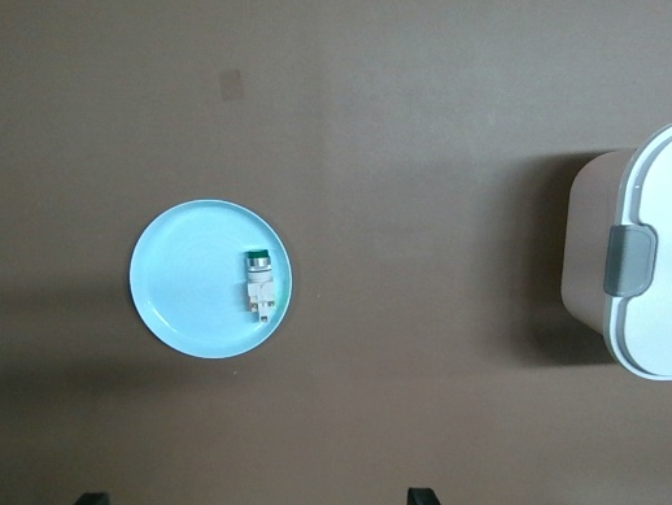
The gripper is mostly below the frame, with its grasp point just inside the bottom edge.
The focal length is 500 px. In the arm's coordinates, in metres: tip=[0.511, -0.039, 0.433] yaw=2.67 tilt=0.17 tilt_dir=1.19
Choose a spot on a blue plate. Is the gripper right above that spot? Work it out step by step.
Blue plate: at (190, 253)
Where the gripper would land: (277, 269)
Error right in the picture ≈ -0.101 m
Error up in the picture ≈ 0.019 m
Picture right, in the arm's axes = (cos(yaw), sin(yaw)) = (cos(2.67), sin(2.67)) = (-0.891, 0.454)
Picture up, in the arm's axes = (-sin(yaw), cos(yaw)) = (-0.454, -0.891)
Move = error right × picture right + error up × picture up = -0.101 × (-0.891, 0.454) + 0.019 × (-0.454, -0.891) = (0.081, -0.063) m
Goal = tip + move = (0.511, -0.039) + (0.081, -0.063) = (0.592, -0.102) m
Length of the move = √(0.081² + (-0.063)²) = 0.103 m
Lined up (within 0.02 m)? 0.103 ≥ 0.02, so no
